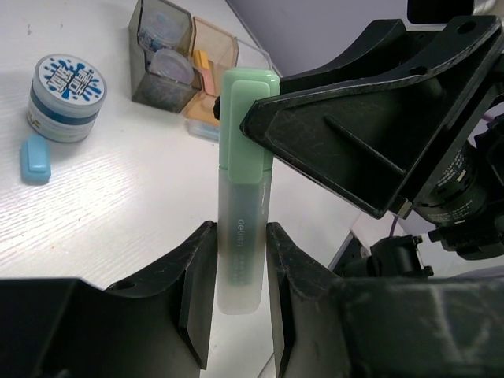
**Question:** Need the blue-and-white topped roll at [68, 88]'s length. (in centimeters)
**Answer:** 8.9

**Question:** Is it the mint-green highlighter at [246, 164] or the blue-and-white topped roll at [68, 88] that's closer to the camera?
**Answer:** mint-green highlighter

